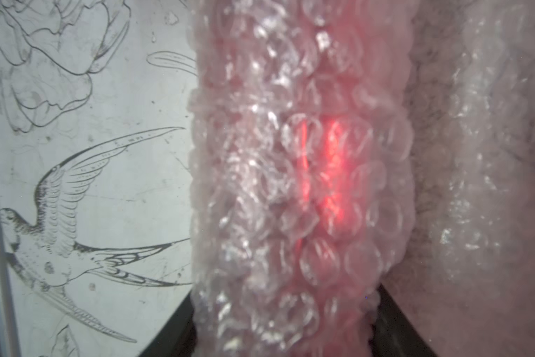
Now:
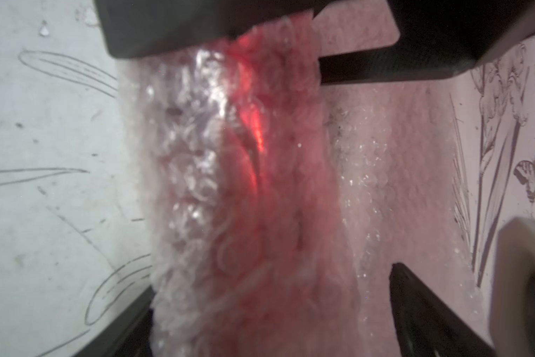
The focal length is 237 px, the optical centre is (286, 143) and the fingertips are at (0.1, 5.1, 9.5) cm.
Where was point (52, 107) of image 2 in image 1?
[164, 87]
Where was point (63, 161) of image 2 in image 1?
[172, 122]
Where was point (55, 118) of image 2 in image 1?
[166, 94]
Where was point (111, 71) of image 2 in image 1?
[189, 54]
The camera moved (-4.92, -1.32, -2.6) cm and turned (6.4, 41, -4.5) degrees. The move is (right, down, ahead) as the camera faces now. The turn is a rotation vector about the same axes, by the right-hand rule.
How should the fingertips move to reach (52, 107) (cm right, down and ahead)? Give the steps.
In image 1: (164, 87)
Lens distortion: small
With the camera's turn undone = (164, 87) rotated by (-6.4, -41, 4.5) degrees = (-266, 28)
Shift in x = -266 − 52 = -318 px
Pixels from centre = -266 − 286 = -552 px
Depth = (focal length × move right − pixels from centre × move ahead) ÷ shift = (237 × (-4.92) − (-552) × (-2.6)) ÷ (-318) = (-1166.04 − 1435.2) ÷ (-318) = -2601.24 ÷ (-318) = 8.2 cm
Right of the camera = (x − centre x) × depth ÷ focal length = (52 − 286) × 8.2 ÷ 237 = -8.1 cm
Down from the camera = (y − centre y) × depth ÷ focal length = (107 − 143) × 8.2 ÷ 237 = -1.2 cm
From the fingertips = (right, down, depth) − fingertips = (-8.1, -1.2, 8.2) − (0.1, 5.1, 9.5) = (-8.2, -6.3, -1.3) cm
Between the fingers? no
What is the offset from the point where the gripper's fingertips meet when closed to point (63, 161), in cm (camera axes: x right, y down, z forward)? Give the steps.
In image 1: (172, 122)
Lens distortion: small
With the camera's turn undone = (172, 122) rotated by (-6.4, -41, 4.5) degrees = (-252, 108)
Shift in x = -252 − 63 = -315 px
Pixels from centre = -252 − 286 = -538 px
Depth = (focal length × move right − pixels from centre × move ahead) ÷ shift = (237 × (-4.92) − (-538) × (-2.6)) ÷ (-315) = (-1166.04 − 1398.8) ÷ (-315) = -2564.84 ÷ (-315) = 8.1 cm
Right of the camera = (x − centre x) × depth ÷ focal length = (63 − 286) × 8.1 ÷ 237 = -7.6 cm
Down from the camera = (y − centre y) × depth ÷ focal length = (161 − 143) × 8.1 ÷ 237 = 0.6 cm
From the fingertips = (right, down, depth) − fingertips = (-7.6, 0.6, 8.1) − (0.1, 5.1, 9.5) = (-7.7, -4.5, -1.4) cm
Between the fingers? no
